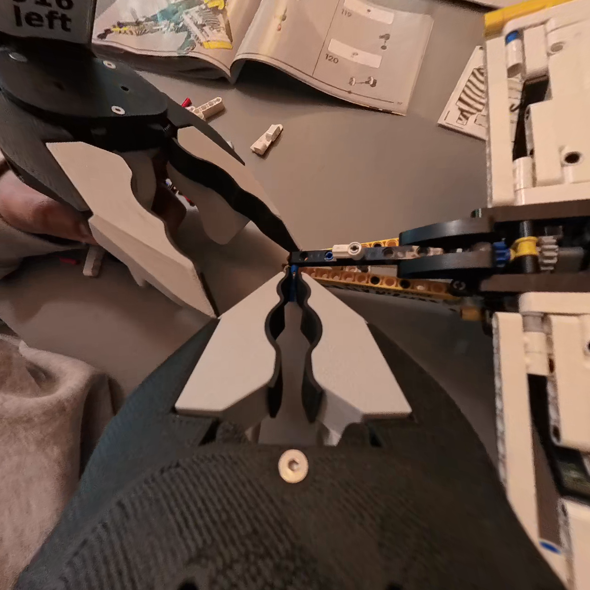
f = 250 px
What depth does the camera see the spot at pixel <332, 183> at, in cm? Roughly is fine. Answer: About 22 cm.
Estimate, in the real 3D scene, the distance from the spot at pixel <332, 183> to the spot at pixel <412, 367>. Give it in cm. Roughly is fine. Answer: Just about 19 cm.
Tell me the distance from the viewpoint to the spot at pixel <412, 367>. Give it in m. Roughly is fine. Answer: I'd estimate 0.08 m.
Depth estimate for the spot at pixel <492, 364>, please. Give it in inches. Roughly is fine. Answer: I'd estimate 7 in.
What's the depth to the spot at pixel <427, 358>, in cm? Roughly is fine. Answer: 18 cm.
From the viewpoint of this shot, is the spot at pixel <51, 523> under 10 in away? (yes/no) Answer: yes
